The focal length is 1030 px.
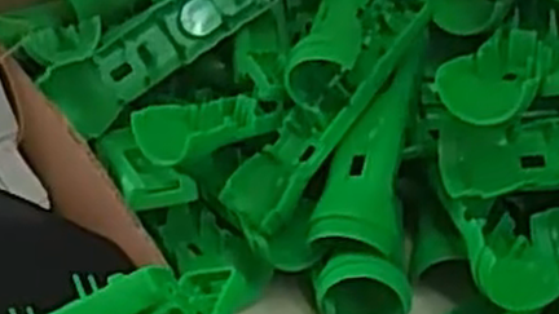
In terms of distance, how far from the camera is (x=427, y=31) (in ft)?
1.931

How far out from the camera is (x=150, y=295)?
0.457 m

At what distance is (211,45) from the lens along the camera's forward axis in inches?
25.77

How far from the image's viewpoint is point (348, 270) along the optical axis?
540 mm

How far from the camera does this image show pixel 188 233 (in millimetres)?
610

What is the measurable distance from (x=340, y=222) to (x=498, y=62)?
0.124m

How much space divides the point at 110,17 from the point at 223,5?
116mm

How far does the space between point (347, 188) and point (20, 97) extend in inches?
8.31

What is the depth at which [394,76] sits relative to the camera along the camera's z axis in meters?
0.579

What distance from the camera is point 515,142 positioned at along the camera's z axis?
56.4 centimetres

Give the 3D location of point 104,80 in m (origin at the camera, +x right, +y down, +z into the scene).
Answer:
(-0.109, -0.047, 0.640)

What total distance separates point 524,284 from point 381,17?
17.0cm

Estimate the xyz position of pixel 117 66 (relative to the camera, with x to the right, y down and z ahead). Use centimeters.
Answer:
(-10.1, -5.6, 63.8)

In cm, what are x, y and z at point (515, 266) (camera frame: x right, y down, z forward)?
(12.5, 5.9, 55.2)

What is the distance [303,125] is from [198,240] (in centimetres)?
9.3

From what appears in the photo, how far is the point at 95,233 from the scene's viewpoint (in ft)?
1.845

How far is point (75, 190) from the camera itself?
1.892 ft

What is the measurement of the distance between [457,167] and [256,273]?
12.8cm
